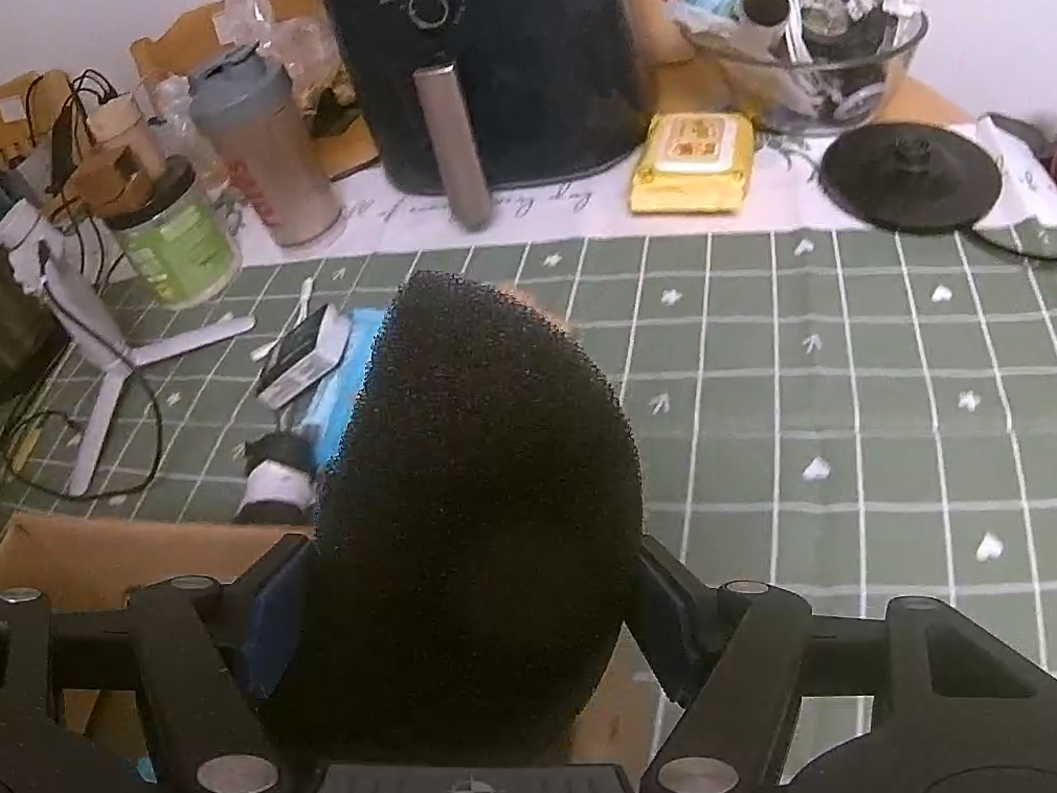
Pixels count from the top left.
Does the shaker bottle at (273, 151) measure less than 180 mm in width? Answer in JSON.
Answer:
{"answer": true}
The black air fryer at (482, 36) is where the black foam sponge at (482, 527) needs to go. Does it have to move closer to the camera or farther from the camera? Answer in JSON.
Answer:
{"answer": "farther"}
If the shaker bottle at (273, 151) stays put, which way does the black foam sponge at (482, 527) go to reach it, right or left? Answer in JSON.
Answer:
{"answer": "left"}
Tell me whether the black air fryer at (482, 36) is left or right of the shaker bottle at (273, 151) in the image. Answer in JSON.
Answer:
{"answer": "right"}
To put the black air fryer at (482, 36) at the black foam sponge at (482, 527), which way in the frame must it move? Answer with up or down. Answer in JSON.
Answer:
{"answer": "down"}
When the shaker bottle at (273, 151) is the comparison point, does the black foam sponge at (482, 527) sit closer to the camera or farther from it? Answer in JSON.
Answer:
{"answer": "closer"}
